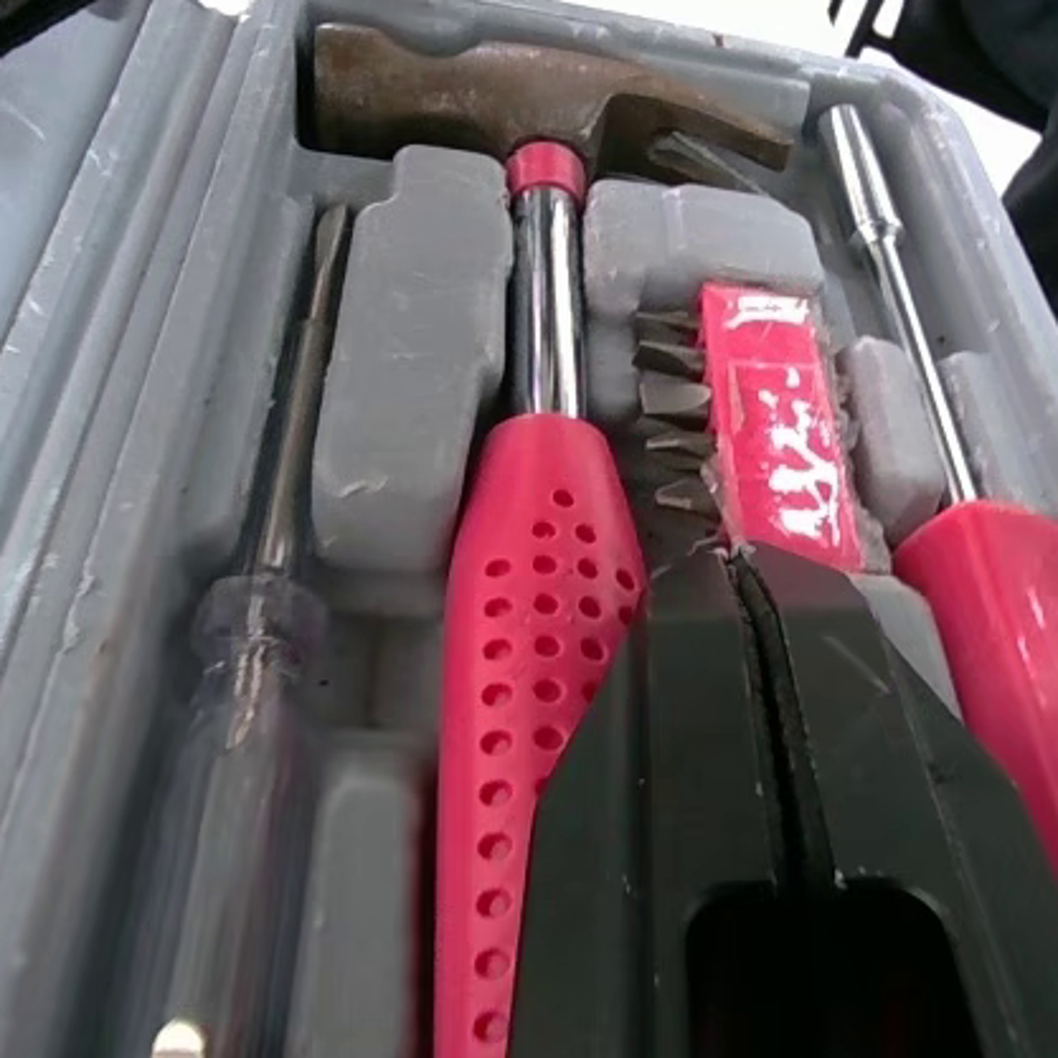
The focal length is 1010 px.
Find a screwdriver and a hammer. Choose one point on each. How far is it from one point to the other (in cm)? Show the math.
Screwdriver: at (988, 564), depth ≈ 11.5 cm
Hammer: at (493, 100), depth ≈ 14.5 cm
Gap in the image plane ≈ 8.9 cm
Depth gap = 14.5 - 11.5 = 3.0 cm
Total distance = √(gap in the image plane² + depth gap²) = √(8.9² + 3.0²) = 9.4 cm
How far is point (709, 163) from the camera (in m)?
0.16
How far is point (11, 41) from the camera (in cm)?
12.1
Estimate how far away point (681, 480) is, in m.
0.12
